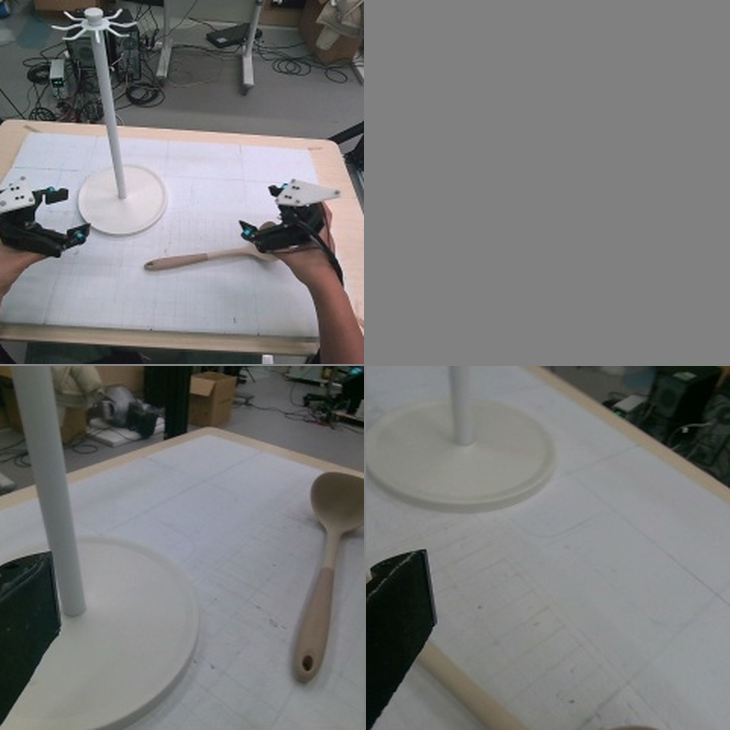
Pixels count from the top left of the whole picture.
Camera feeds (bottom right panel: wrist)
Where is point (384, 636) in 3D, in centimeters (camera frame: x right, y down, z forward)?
(-3.3, 1.8, 6.6)

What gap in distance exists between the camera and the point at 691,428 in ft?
5.204

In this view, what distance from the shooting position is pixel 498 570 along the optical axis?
0.275 metres

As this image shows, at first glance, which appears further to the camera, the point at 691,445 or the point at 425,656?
the point at 691,445

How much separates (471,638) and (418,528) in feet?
0.384

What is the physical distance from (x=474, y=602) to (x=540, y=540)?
0.281 ft

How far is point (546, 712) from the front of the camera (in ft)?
0.679

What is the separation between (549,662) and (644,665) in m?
0.070

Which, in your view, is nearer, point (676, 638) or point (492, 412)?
point (676, 638)

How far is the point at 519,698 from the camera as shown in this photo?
0.690 feet

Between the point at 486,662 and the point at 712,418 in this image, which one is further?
the point at 712,418

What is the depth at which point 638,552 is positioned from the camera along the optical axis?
1.019 feet

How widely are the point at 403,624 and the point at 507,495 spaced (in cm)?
25.9

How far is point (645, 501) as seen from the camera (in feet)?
1.191

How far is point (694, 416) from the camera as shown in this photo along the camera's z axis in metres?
1.656

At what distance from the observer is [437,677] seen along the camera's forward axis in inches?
8.36

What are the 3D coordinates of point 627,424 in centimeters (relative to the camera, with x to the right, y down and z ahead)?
(12.2, -18.9, 50.0)

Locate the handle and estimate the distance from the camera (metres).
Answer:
(460, 685), 0.211 metres
